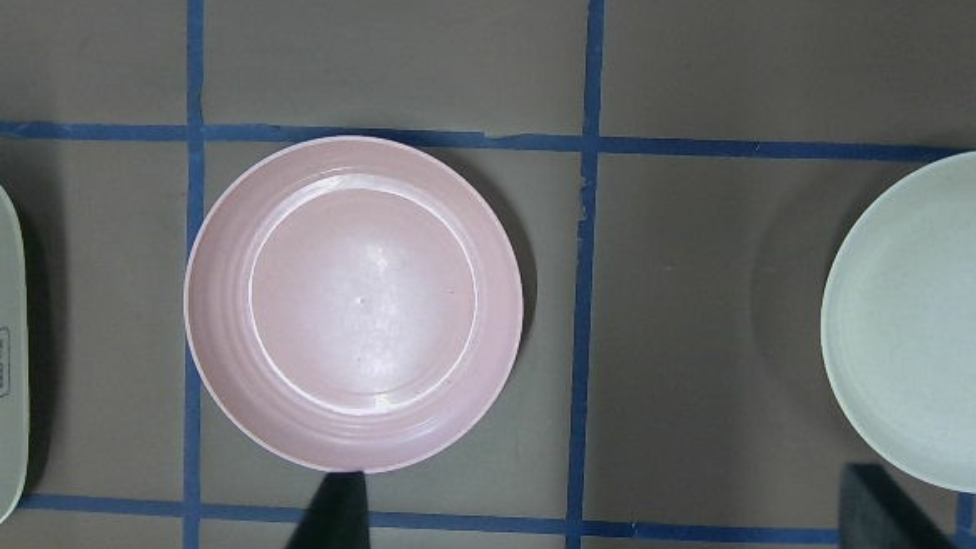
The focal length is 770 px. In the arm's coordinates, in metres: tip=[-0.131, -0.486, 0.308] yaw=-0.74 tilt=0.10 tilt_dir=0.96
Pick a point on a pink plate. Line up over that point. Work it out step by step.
Pink plate: pixel (354, 291)
Spot straight below the gripper: (570, 291)
Gap right in the picture: about -0.134 m
Gap up in the picture: about 0.003 m
Picture right, in the arm's axes = (cos(yaw), sin(yaw)) = (cos(-0.74), sin(-0.74)) = (0.738, -0.674)
Picture up, in the arm's axes = (-sin(yaw), cos(yaw)) = (0.674, 0.738)
Move = gap right * picture right + gap up * picture up = -0.134 * (0.738, -0.674) + 0.003 * (0.674, 0.738) = (-0.097, 0.093) m
Goal = tip + move = (-0.131, -0.486) + (-0.097, 0.093) = (-0.228, -0.393) m
Distance to move = sqrt((-0.097)^2 + 0.093^2) = 0.134 m
Lined up before the move (within 0.02 m)? 0.134 >= 0.02, so no
